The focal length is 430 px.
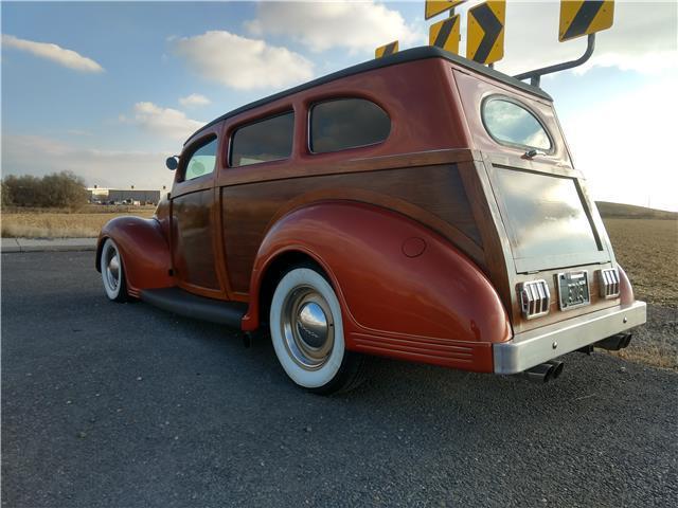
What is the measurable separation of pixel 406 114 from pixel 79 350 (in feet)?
10.0

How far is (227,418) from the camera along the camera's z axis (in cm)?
236

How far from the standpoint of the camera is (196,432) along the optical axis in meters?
2.20

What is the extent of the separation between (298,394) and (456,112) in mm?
1887

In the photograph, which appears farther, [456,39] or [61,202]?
[61,202]

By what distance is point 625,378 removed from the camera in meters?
3.00

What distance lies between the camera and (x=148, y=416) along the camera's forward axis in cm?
236

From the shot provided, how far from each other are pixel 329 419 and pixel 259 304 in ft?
3.17

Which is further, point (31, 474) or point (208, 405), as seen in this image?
point (208, 405)

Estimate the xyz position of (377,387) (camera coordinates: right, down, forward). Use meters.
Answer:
(0.25, 0.87, 2.79)

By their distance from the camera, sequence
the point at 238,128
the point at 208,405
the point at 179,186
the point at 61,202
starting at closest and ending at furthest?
the point at 208,405
the point at 238,128
the point at 179,186
the point at 61,202

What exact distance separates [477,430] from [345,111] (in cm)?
202

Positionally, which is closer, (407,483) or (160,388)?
(407,483)

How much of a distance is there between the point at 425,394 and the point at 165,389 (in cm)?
163

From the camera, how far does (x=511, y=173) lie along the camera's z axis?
96.8 inches

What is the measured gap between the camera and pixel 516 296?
6.87 ft

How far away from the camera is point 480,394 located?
8.84 ft

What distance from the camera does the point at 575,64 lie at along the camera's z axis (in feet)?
12.6

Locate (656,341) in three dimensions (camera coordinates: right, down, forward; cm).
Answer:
(278, 77, 379)

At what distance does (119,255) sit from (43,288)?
89.4 inches

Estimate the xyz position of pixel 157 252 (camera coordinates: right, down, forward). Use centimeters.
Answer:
(-192, -2, 457)

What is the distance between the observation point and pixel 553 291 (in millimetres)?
2344

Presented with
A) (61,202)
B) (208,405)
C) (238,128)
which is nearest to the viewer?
(208,405)
